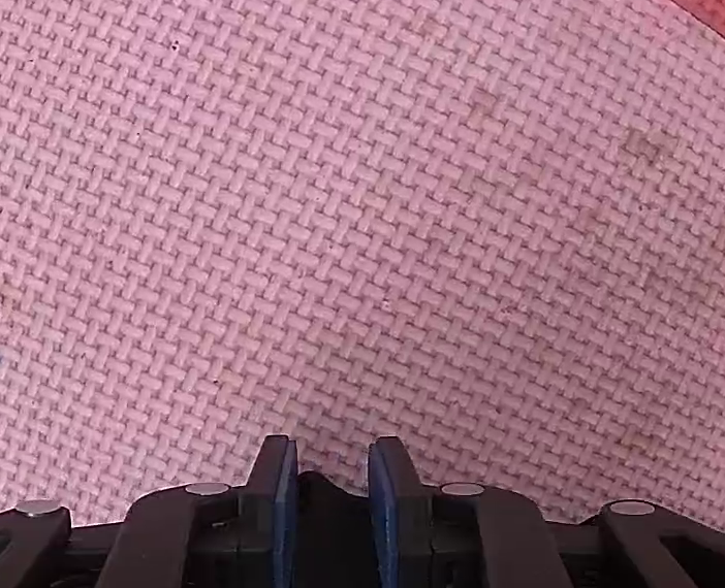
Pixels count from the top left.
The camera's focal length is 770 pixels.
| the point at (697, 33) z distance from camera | 17.7 cm |
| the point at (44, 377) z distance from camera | 16.6 cm |
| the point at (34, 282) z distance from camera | 16.2 cm |
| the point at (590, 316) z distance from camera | 18.3 cm |
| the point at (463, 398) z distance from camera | 18.1 cm |
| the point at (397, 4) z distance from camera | 16.5 cm |
